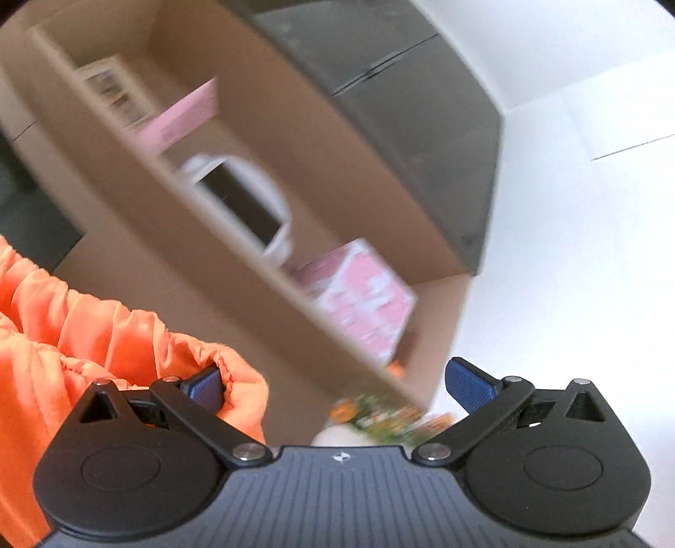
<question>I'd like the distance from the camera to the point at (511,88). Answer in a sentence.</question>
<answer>In this image, the depth of the point at (511,88) is roughly 101.2cm.</answer>
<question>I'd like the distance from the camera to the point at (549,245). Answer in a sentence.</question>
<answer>In this image, the depth of the point at (549,245) is roughly 53.3cm.</answer>
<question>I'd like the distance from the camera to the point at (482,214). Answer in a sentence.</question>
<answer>In this image, the depth of the point at (482,214) is roughly 73.9cm.</answer>
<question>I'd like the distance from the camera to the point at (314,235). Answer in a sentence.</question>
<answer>In this image, the depth of the point at (314,235) is roughly 67.0cm.</answer>
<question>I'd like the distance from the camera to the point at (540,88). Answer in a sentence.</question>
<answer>In this image, the depth of the point at (540,88) is roughly 94.3cm.</answer>
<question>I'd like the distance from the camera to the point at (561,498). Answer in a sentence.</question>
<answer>In this image, the depth of the point at (561,498) is roughly 3.7cm.</answer>
